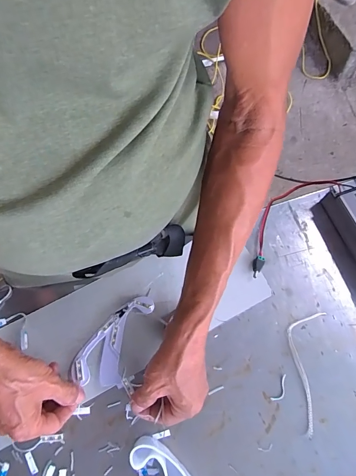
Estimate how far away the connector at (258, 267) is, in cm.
48.4
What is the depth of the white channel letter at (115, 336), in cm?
44.0
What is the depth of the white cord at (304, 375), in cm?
44.6
